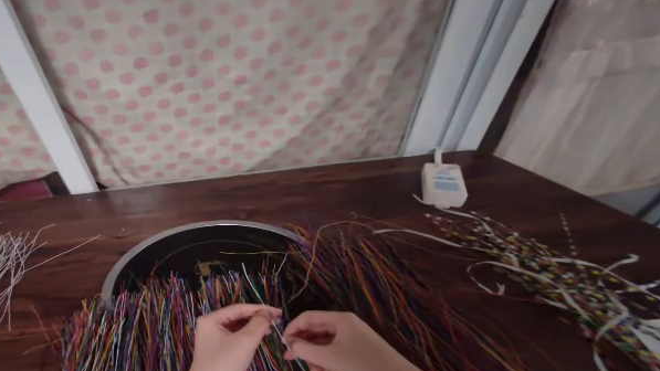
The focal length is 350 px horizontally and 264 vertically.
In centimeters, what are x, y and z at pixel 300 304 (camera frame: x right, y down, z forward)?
(-3.3, 19.2, 43.2)

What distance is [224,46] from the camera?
0.635 metres

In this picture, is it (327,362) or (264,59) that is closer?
(327,362)

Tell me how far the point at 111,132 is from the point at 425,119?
2.175ft

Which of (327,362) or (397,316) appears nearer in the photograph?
(327,362)

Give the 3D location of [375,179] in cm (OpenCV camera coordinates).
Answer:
(7.9, -1.4, 76.9)

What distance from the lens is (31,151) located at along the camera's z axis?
568 millimetres

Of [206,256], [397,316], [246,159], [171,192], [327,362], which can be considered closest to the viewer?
[327,362]

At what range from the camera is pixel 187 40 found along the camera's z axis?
59.5 cm

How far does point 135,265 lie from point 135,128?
1.273 feet

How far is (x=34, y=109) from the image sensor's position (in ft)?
1.610

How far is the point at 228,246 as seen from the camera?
0.507 meters

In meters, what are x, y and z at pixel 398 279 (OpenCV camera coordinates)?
(0.078, 0.155, 0.480)

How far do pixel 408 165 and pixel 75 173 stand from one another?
2.304 ft

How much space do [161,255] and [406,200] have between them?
427mm

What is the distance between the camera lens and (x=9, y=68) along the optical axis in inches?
17.30

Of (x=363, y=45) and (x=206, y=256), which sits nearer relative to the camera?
(x=206, y=256)

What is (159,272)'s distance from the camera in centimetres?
42.9

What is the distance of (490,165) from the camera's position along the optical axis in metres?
0.882

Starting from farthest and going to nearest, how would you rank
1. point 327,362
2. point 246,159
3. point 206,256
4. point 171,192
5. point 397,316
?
point 246,159 > point 171,192 > point 206,256 > point 397,316 > point 327,362

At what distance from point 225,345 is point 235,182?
49.4 centimetres

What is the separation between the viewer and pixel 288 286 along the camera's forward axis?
17.62 inches

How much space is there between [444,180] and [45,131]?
0.716m
